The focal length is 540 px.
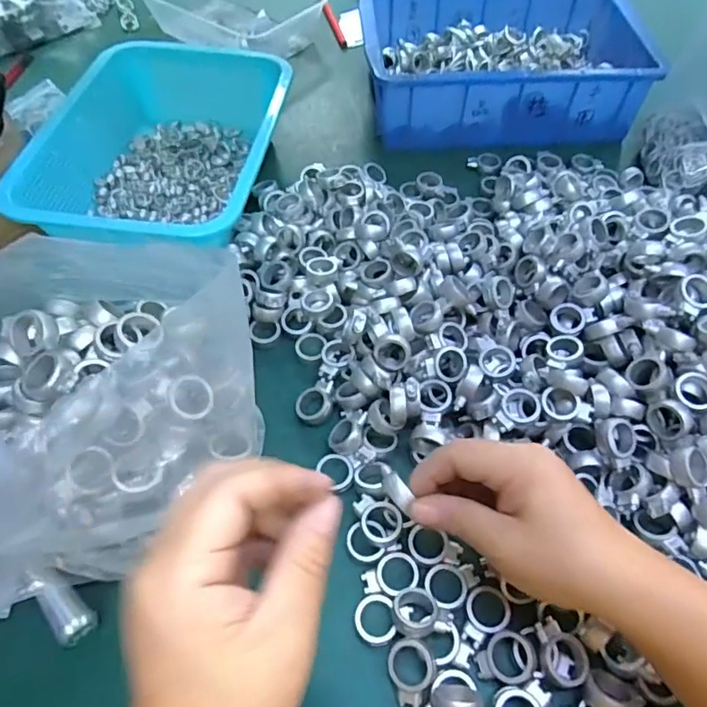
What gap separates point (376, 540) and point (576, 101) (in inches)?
18.88

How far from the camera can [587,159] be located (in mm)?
559

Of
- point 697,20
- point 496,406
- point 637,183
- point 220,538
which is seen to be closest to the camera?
point 220,538

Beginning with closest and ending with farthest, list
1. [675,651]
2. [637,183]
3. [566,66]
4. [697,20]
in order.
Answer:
[675,651]
[637,183]
[566,66]
[697,20]

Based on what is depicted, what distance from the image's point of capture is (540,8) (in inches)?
25.20

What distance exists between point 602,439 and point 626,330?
0.090 metres

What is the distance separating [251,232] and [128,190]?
5.69 inches

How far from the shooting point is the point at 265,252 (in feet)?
1.497

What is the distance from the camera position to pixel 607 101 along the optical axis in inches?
21.48

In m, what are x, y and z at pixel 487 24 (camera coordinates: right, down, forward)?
(0.161, -0.395, 0.650)

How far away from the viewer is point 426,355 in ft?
1.291

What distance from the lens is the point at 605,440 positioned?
0.345 m

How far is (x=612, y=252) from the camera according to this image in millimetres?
418

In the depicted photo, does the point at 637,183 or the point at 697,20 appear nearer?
the point at 637,183

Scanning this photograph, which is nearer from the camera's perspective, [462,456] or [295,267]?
[462,456]

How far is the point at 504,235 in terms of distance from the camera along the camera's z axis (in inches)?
17.87

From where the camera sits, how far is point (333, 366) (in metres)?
0.403

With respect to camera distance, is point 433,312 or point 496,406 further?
point 433,312

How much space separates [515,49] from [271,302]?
1.402 feet

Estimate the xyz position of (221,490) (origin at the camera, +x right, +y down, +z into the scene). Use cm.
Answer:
(-4.6, 4.8, 19.2)

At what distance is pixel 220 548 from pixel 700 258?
0.380m

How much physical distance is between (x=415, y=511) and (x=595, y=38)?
636 millimetres

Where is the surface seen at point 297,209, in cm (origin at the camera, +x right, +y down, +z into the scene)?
(-4.9, -12.7, 48.2)
